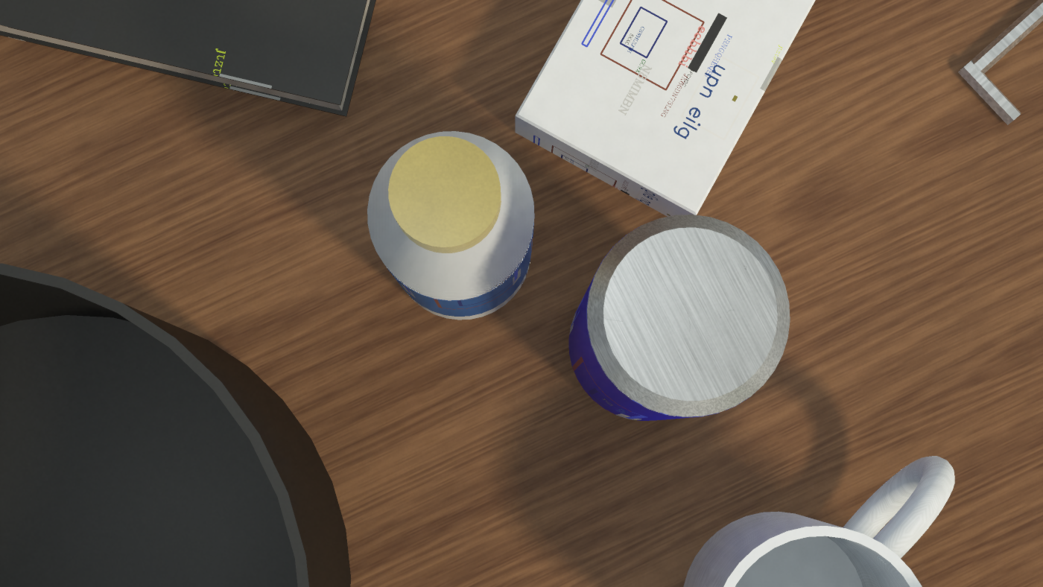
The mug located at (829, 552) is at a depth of 0.490 m.
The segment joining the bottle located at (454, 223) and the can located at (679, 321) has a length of 0.065 m.
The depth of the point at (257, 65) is 0.490 m.
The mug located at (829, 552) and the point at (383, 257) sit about 0.193 m from each other.
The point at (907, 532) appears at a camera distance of 0.428 m.
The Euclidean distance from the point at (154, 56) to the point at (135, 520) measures 0.160 m.
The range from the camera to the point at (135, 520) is 0.490 m.
